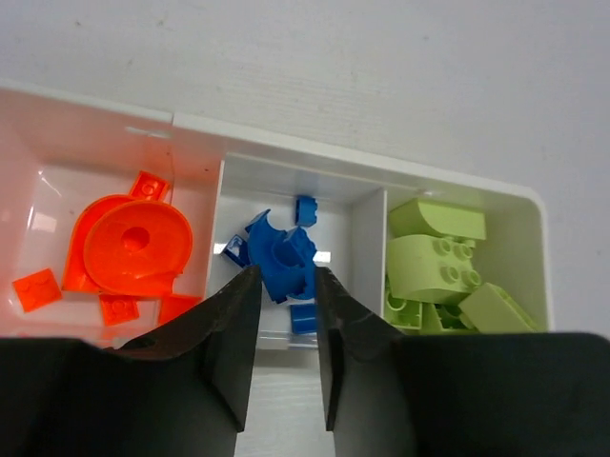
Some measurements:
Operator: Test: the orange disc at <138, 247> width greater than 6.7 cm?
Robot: nope
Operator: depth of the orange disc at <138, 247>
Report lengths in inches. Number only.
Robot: 6.9
